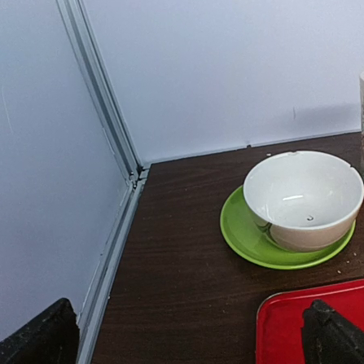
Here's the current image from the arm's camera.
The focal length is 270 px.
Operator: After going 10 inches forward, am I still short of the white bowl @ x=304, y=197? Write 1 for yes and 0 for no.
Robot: 0
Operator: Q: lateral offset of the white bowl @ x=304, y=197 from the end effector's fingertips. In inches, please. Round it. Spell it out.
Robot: Right five inches
